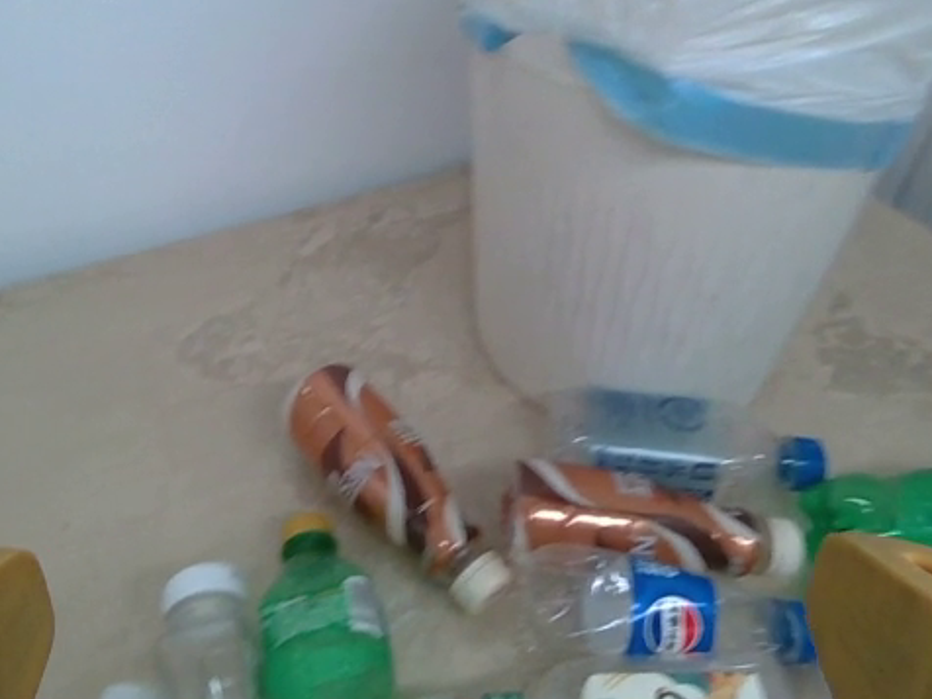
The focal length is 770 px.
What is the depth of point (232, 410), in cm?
52.7
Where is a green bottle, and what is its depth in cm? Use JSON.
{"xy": [329, 692], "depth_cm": 32.7}
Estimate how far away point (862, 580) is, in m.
0.08
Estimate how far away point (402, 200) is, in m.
0.73
